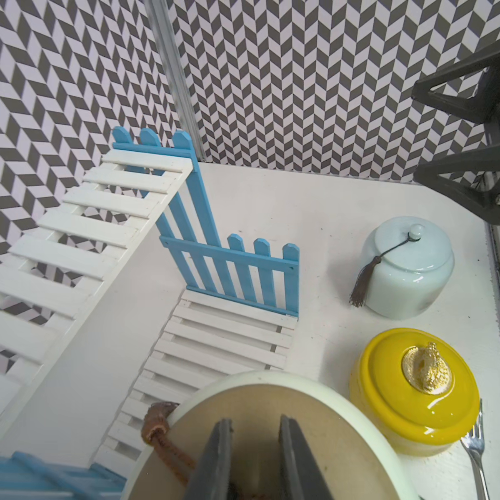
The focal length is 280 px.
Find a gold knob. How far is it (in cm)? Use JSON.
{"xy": [424, 367], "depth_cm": 29.7}
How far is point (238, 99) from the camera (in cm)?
70.2
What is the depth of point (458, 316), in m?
0.441
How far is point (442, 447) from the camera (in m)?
0.298
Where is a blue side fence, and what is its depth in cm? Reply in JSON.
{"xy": [199, 251], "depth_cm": 41.5}
